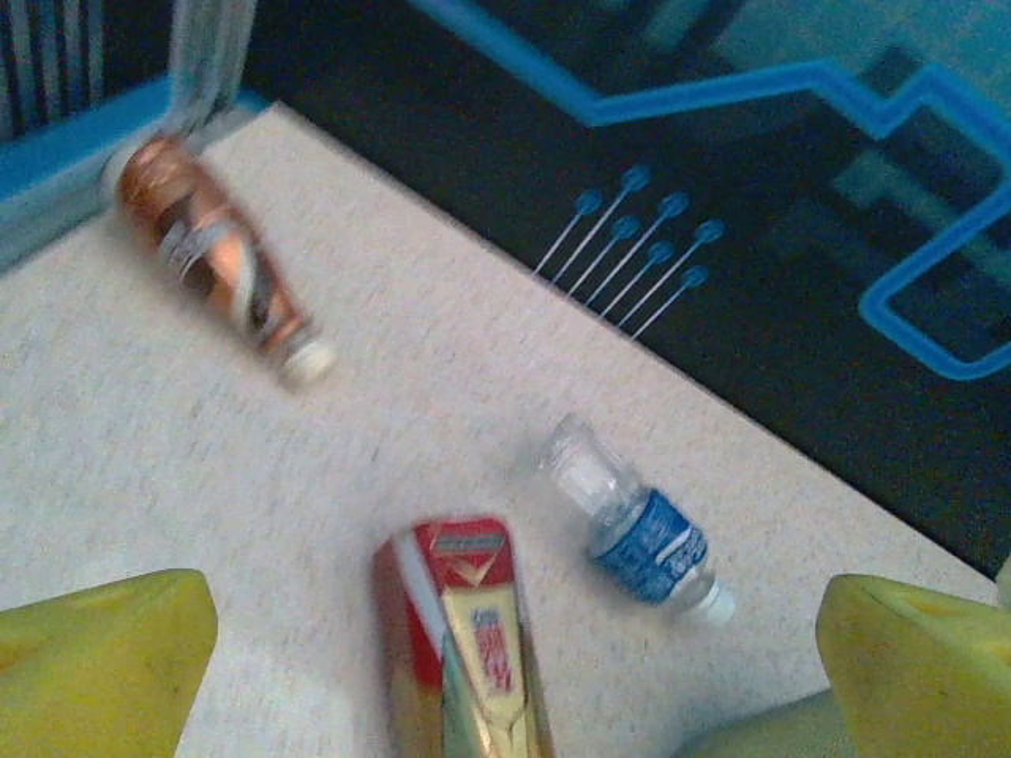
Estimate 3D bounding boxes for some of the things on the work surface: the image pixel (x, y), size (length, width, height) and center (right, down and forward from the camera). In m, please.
brown plastic bottle: [180, 210]; [0.159, 0.044, 0.062]; [-0.167, -0.061, 0.357] m
clear plastic water bottle: [638, 537]; [0.158, 0.045, 0.061]; [0.073, 0.104, 0.391] m

